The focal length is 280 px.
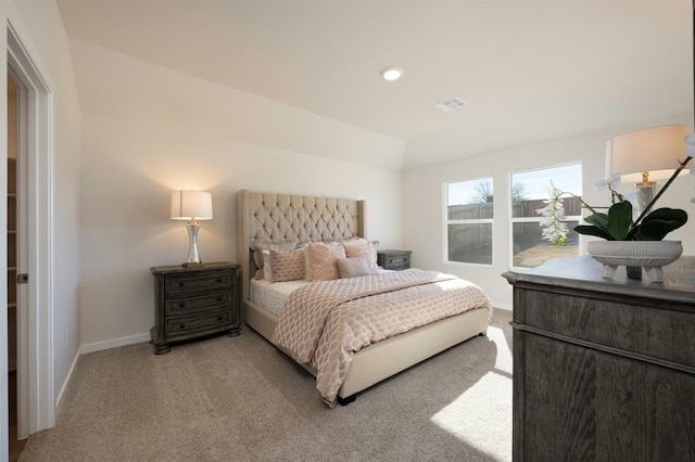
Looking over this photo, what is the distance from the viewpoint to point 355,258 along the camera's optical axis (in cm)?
332

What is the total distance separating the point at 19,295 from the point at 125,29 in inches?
78.7

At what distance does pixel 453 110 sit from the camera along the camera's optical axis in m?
3.53

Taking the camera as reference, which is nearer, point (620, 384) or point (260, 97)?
point (620, 384)

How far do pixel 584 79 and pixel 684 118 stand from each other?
1.22 m

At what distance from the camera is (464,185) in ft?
15.8

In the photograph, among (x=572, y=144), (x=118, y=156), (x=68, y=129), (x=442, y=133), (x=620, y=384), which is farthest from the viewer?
(x=442, y=133)

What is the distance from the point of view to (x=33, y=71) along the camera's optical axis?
1557 millimetres

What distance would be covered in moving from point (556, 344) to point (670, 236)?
352 centimetres

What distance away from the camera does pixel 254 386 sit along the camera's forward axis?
221 centimetres

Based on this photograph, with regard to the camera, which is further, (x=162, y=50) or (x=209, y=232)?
(x=209, y=232)

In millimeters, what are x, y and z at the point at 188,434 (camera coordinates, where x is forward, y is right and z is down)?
(1708, -956, 1224)

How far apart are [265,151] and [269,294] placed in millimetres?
2019

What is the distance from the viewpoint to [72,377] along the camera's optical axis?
2307 millimetres

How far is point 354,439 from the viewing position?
65.2 inches

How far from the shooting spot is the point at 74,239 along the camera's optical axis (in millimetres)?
2492

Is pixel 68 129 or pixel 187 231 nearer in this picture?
pixel 68 129

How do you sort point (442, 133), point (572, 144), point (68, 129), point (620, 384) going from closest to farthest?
point (620, 384)
point (68, 129)
point (572, 144)
point (442, 133)

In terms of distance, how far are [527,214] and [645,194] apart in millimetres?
3045

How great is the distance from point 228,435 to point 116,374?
1395mm

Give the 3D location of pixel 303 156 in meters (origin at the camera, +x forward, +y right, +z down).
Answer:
(4.29, -0.66, -1.12)

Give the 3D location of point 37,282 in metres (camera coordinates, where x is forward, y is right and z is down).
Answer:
(1.68, -1.83, 0.30)

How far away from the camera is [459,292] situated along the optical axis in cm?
289
